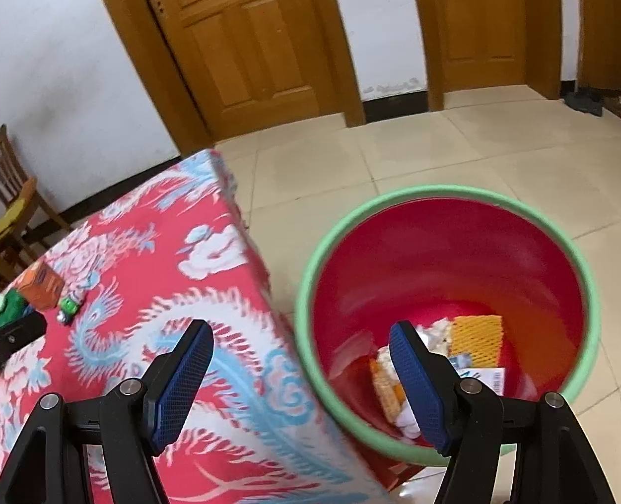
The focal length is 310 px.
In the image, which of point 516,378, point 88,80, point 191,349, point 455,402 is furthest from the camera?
point 88,80

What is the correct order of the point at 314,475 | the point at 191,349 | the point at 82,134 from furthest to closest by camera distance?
the point at 82,134 → the point at 314,475 → the point at 191,349

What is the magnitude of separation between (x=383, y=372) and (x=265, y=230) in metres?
0.834

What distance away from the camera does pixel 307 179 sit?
1258mm

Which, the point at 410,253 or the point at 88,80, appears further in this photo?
the point at 88,80

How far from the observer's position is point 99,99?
116.4 centimetres

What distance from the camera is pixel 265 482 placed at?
0.438 ft

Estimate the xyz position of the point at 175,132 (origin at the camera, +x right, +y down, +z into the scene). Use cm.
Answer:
(-70.1, -62.1, 140.9)

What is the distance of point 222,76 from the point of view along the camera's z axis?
143.2cm

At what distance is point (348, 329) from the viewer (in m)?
0.332

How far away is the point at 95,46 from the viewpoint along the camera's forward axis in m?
0.946

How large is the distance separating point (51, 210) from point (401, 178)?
1999 millimetres

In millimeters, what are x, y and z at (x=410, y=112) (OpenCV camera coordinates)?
(516, -710, 1396)

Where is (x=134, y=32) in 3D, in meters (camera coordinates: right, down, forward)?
(-0.803, -1.005, 0.965)

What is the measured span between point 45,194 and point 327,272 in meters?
2.239

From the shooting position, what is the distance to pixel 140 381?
0.240ft

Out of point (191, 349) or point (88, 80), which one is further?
point (88, 80)

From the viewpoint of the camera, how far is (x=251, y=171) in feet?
4.641

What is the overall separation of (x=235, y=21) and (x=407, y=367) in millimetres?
1676

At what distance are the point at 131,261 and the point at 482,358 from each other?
45.9 cm

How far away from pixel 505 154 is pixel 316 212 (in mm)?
851

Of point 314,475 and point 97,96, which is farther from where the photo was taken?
point 97,96

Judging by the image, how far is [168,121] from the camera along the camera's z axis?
1351 mm
